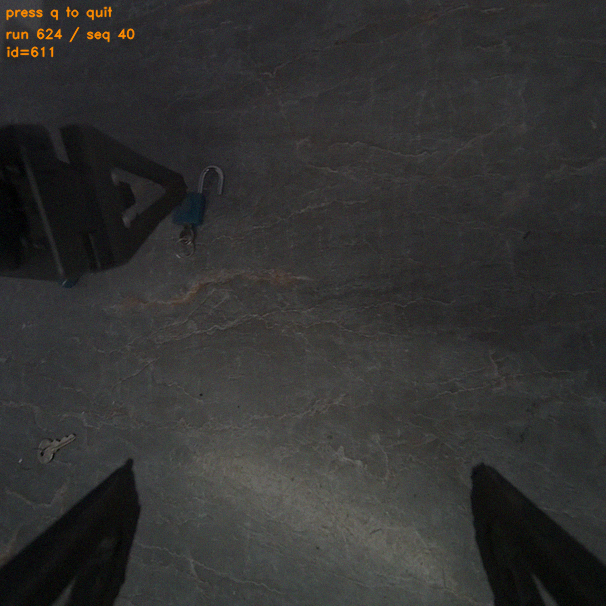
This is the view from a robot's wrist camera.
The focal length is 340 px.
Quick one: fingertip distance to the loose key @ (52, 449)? 0.313 meters
